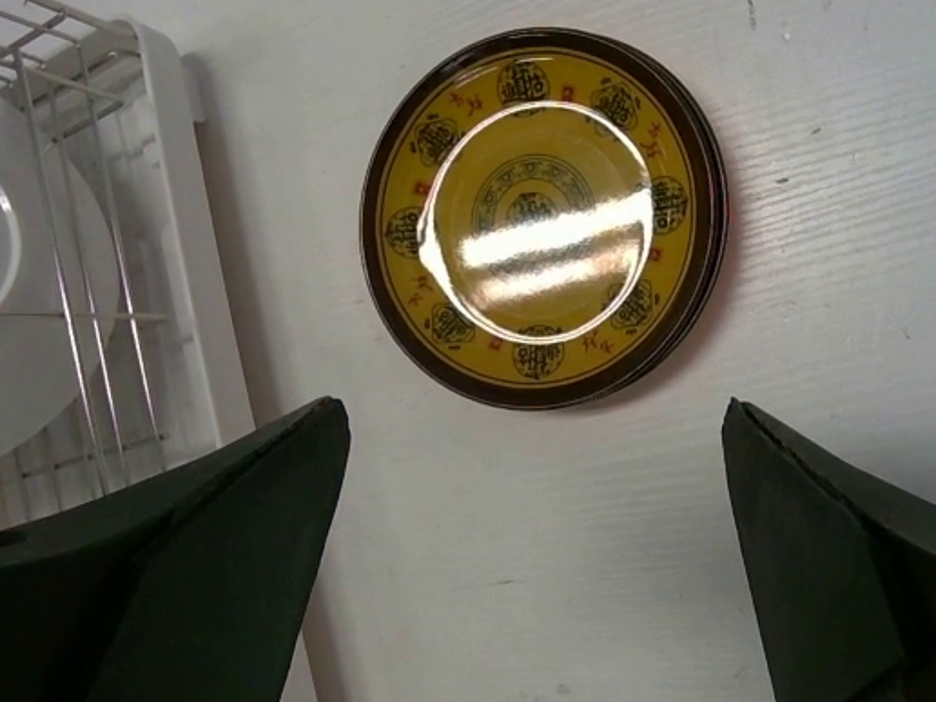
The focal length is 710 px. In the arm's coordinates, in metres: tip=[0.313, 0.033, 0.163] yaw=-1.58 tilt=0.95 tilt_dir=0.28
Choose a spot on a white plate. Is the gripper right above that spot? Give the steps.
White plate: pixel (20, 303)
Where the gripper would land: (686, 383)
Offset right in the picture ≈ -0.273 m
Offset up in the picture ≈ 0.029 m
Picture right, in the arm's axes = (cos(yaw), sin(yaw)) = (cos(-1.58), sin(-1.58)) = (-0.009, -1.000)
Picture up, in the arm's axes = (-sin(yaw), cos(yaw)) = (1.000, -0.009)
Move = offset right * picture right + offset up * picture up = -0.273 * (-0.009, -1.000) + 0.029 * (1.000, -0.009) = (0.031, 0.273) m
New position = tip + move = (0.313, 0.033) + (0.031, 0.273) = (0.344, 0.306) m
Distance to move = sqrt(0.031^2 + 0.273^2) = 0.275 m
Lined up (within 0.02 m)? 0.275 >= 0.02, so no
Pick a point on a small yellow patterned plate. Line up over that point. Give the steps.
Small yellow patterned plate: pixel (545, 218)
Where the gripper would land: (686, 383)
Offset right in the picture ≈ -0.056 m
Offset up in the picture ≈ 0.066 m
Picture right, in the arm's axes = (cos(yaw), sin(yaw)) = (cos(-1.58), sin(-1.58)) = (-0.009, -1.000)
Picture up, in the arm's axes = (-sin(yaw), cos(yaw)) = (1.000, -0.009)
Move = offset right * picture right + offset up * picture up = -0.056 * (-0.009, -1.000) + 0.066 * (1.000, -0.009) = (0.067, 0.055) m
New position = tip + move = (0.313, 0.033) + (0.067, 0.055) = (0.380, 0.088) m
Distance to move = sqrt(0.067^2 + 0.055^2) = 0.087 m
Lined up already (within 0.02 m)? 0.087 >= 0.02, so no
